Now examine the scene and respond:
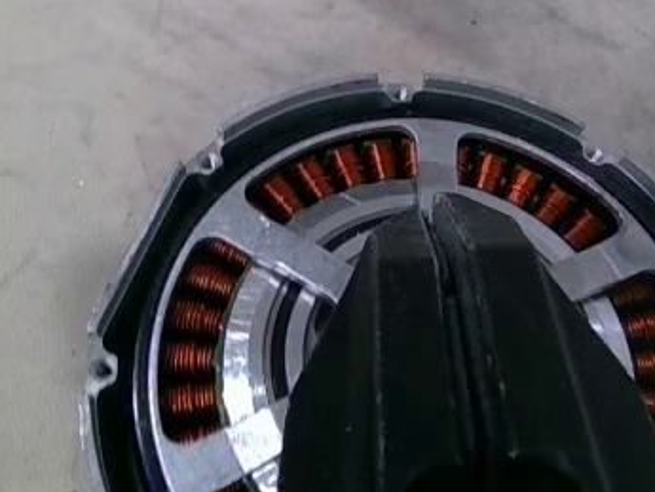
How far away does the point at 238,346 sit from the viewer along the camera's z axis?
4.12 inches

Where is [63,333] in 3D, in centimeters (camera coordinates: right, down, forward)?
(-4.3, 1.4, 12.8)

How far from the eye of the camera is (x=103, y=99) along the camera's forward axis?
5.85 inches

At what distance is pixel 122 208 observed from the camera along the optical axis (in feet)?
0.454

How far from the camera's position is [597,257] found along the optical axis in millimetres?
114

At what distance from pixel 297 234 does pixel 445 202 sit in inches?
0.90

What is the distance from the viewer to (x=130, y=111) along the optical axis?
0.148 m

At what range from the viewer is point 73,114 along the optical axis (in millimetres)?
147

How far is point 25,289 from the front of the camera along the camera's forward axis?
0.428ft

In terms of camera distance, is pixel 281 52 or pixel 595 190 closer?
pixel 595 190

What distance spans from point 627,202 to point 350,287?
63 millimetres

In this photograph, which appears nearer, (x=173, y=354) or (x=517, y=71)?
(x=173, y=354)

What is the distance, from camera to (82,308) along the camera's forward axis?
0.130 m

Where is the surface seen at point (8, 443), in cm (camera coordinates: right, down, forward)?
(-4.9, 3.0, 12.0)

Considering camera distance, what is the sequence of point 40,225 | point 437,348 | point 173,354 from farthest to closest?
1. point 40,225
2. point 173,354
3. point 437,348

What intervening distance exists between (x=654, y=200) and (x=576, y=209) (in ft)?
0.041

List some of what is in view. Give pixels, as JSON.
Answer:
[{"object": "spoked rotor", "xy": [336, 270]}]

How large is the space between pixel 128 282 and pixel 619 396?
0.232 ft
